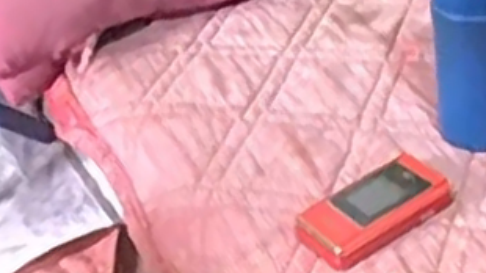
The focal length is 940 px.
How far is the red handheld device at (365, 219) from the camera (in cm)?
65.9
